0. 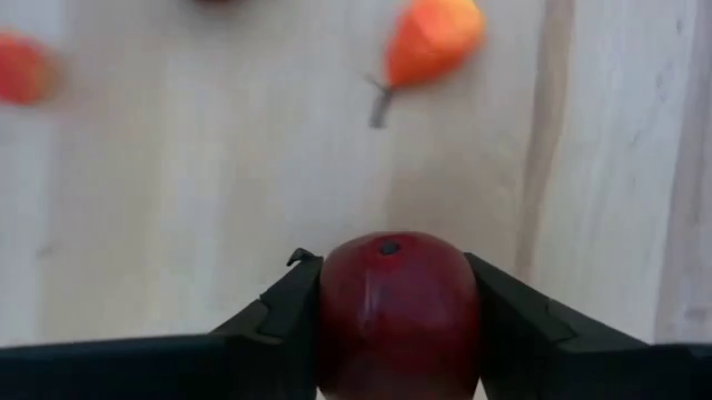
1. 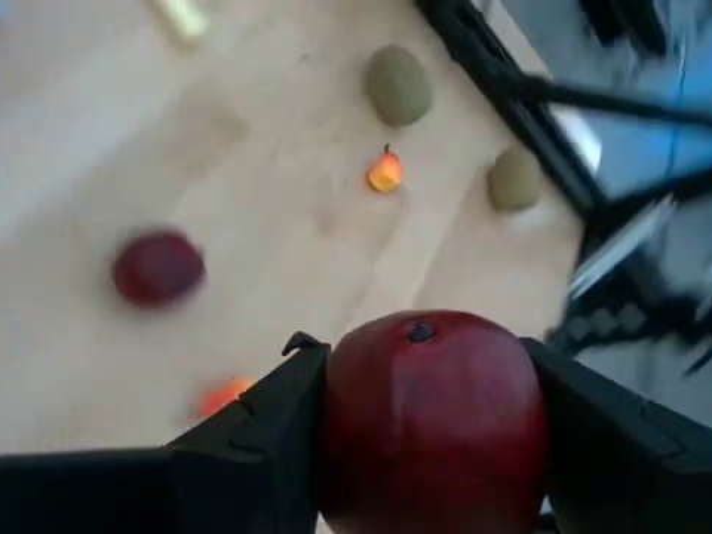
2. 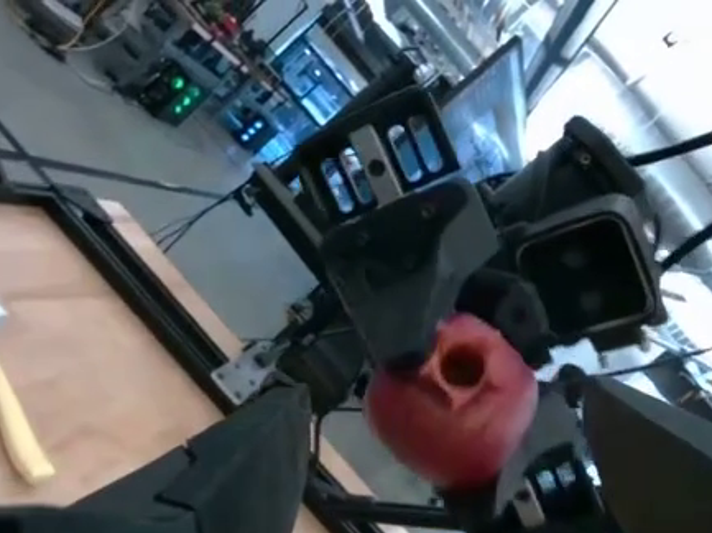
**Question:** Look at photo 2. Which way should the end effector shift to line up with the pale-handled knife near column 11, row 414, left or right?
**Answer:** Left.

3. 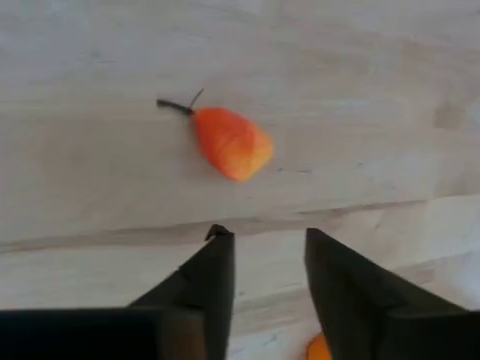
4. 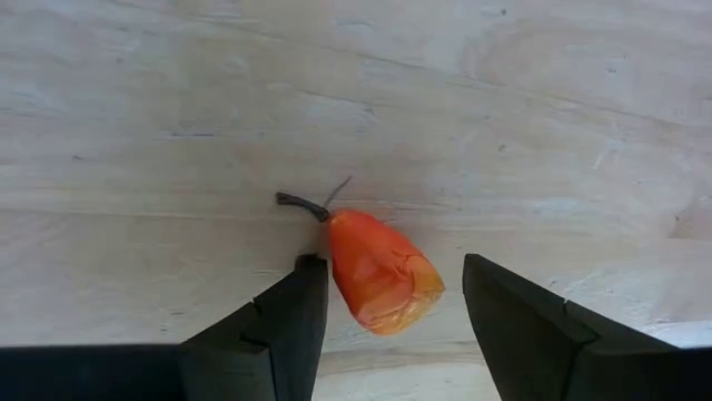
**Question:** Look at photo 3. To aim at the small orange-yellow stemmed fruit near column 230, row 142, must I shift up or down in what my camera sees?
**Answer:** Up.

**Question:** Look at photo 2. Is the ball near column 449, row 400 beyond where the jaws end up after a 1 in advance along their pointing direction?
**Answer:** No.

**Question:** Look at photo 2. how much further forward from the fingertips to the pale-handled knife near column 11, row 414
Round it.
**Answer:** 9 in.

